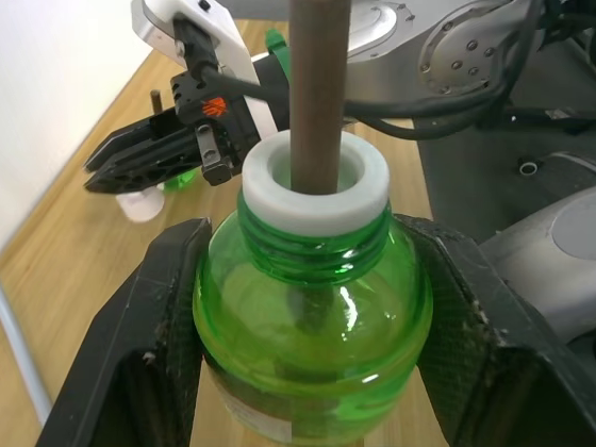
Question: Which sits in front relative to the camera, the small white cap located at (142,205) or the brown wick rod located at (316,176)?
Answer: brown wick rod

